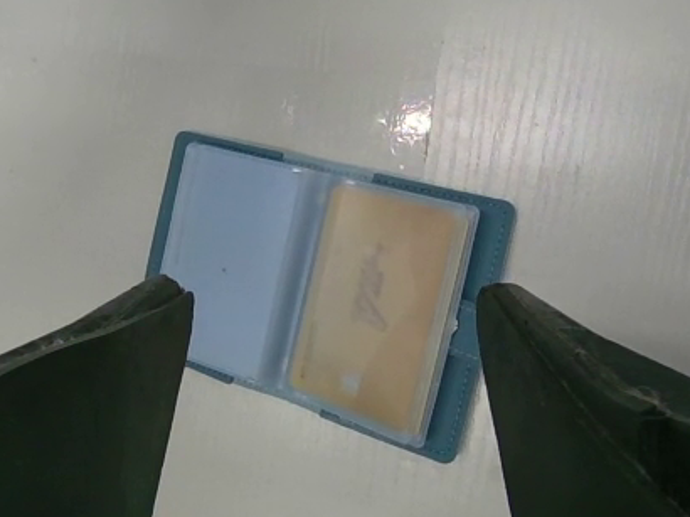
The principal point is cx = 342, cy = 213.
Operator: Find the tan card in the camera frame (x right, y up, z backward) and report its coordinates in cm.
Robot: (1.9, -1.6, -26.4)
